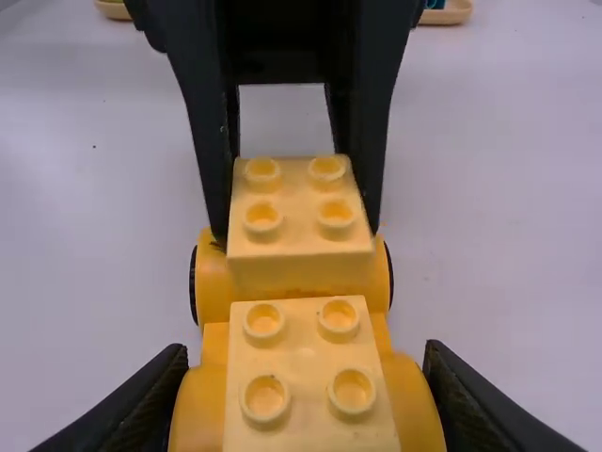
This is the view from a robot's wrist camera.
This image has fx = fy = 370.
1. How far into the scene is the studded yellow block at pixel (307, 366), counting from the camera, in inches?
2.8 inches
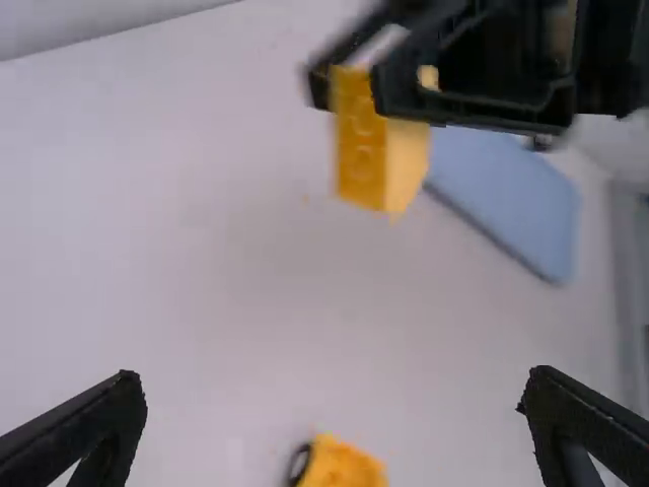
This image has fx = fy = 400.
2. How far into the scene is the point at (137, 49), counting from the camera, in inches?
16.2 inches
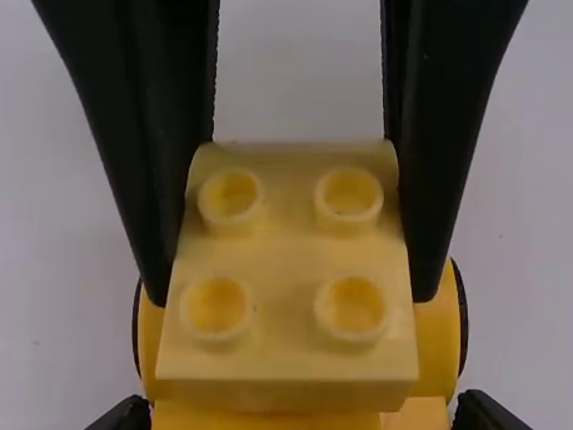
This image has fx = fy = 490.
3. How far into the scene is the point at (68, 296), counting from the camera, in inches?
4.7 inches
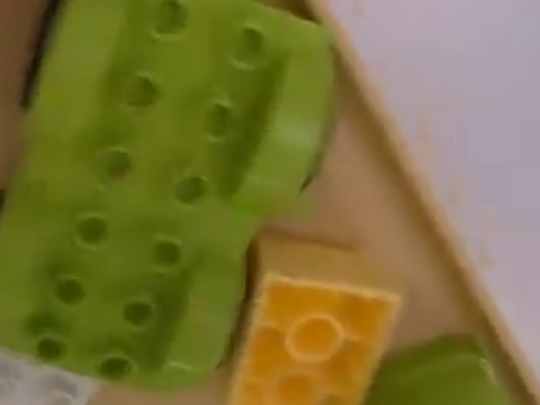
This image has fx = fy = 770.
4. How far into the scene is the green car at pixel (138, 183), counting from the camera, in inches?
6.2 inches
